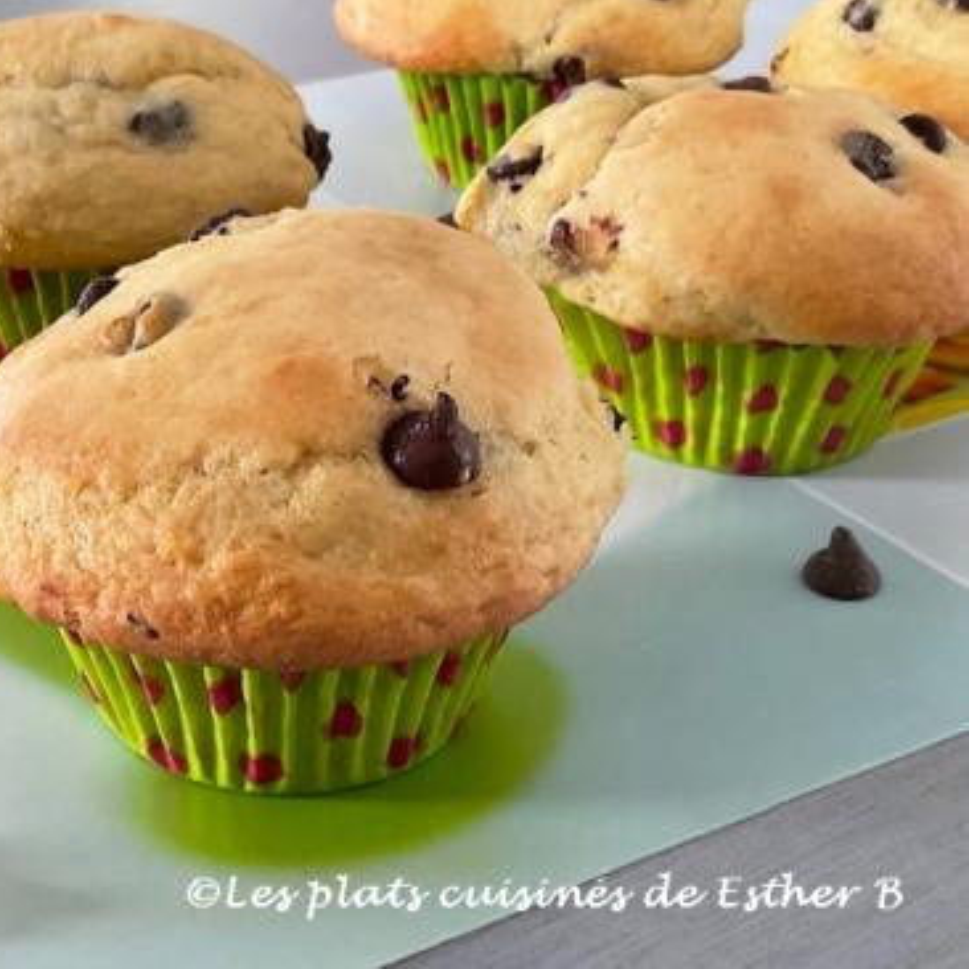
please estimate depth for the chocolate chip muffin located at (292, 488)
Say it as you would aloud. Thirty-two centimetres.
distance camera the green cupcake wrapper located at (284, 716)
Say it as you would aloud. Thirty-four centimetres.
